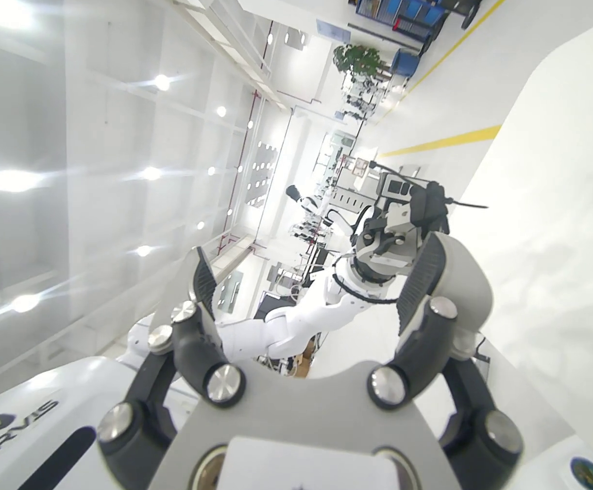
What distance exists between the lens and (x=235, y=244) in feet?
26.186

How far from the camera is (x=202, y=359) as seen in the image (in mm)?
79

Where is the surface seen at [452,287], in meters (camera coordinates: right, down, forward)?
(0.065, 0.017, 0.087)

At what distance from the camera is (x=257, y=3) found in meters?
3.733

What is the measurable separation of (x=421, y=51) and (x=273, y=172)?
5.097m

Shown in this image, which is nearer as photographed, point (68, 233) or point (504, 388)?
point (504, 388)

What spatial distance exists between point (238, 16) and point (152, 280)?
260.59 inches

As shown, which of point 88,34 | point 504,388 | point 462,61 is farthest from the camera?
point 88,34

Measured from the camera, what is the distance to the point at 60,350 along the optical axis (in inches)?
169.57

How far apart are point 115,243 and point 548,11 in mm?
6450

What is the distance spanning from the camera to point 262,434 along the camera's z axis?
6.1 centimetres

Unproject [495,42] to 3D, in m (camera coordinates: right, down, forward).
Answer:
(1.892, -1.931, 1.810)

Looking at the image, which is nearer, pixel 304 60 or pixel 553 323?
pixel 553 323

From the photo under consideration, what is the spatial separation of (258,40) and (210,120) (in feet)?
8.814

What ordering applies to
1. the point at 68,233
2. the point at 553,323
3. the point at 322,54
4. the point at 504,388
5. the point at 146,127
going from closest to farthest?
the point at 553,323 → the point at 504,388 → the point at 68,233 → the point at 146,127 → the point at 322,54

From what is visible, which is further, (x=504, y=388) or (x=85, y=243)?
(x=85, y=243)

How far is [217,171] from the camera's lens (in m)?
6.541

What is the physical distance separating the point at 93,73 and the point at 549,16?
5.074 metres

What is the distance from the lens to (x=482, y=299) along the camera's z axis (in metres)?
0.085

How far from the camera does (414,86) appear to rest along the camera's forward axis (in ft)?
13.062

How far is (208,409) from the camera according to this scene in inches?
2.60

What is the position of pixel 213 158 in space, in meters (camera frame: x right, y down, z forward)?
(-2.357, -2.513, 6.188)

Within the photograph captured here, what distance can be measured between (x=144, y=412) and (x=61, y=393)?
393mm
